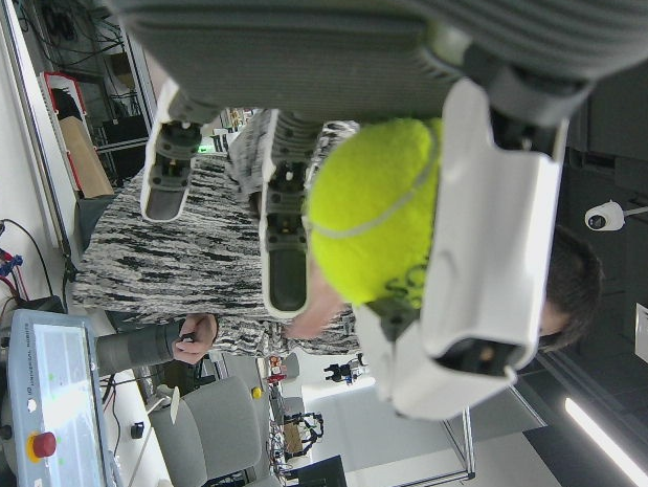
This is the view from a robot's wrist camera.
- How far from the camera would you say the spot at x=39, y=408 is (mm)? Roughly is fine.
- 628mm
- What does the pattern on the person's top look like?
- Streaky black, white and grey
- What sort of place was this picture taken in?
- It looks like a robotics lab or workshop, with equipment, cables and chairs around.
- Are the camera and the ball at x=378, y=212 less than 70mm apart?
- no
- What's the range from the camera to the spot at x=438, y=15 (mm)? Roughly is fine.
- 62mm
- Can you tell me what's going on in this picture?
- A robotic hand with white and dark grey fingers is up against a bright yellow-green tennis ball, while a person in a patterned top is close behind it. The view is turned sideways, with a control tablet with a red button at the lower left and grey chairs and equipment in the background.
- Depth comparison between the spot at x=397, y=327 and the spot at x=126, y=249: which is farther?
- the spot at x=126, y=249
